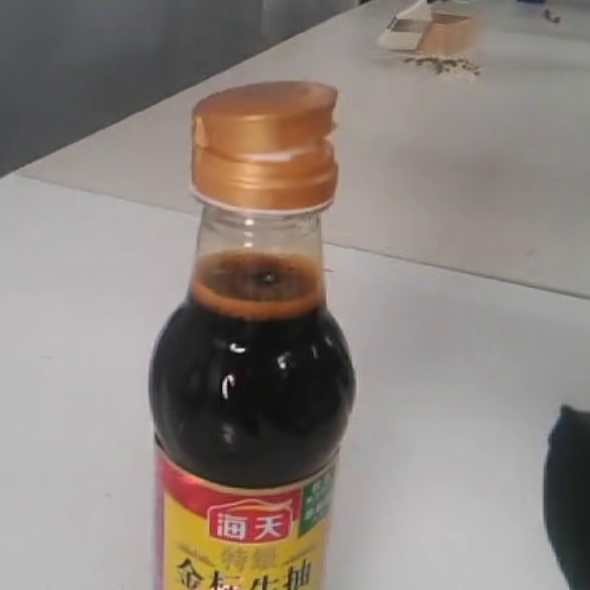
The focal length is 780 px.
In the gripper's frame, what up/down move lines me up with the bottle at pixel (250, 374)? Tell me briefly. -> It's 1.5in down.
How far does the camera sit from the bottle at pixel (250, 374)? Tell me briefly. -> It's 8.7in away.
